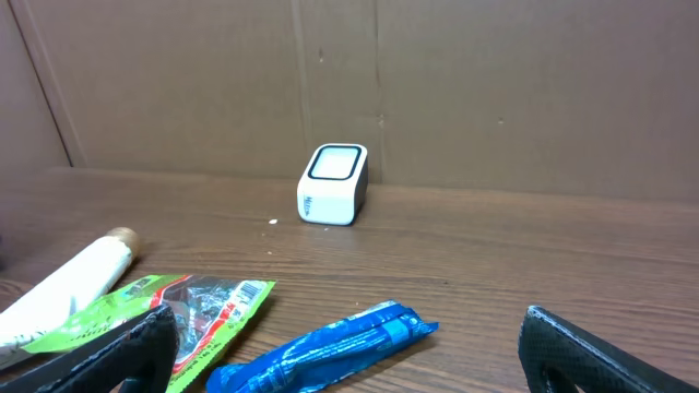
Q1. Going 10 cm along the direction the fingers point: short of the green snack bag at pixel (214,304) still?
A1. Yes.

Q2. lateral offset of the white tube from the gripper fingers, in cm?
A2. Left 29 cm.

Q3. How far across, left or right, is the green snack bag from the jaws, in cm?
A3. Left 13 cm.

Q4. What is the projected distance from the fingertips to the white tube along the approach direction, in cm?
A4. 24 cm.

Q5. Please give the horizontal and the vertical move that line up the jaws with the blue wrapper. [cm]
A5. Left 1 cm and down 15 cm.

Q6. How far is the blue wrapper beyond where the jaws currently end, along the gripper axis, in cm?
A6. 13 cm.

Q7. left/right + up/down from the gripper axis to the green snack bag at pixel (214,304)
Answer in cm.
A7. Left 13 cm and down 17 cm.

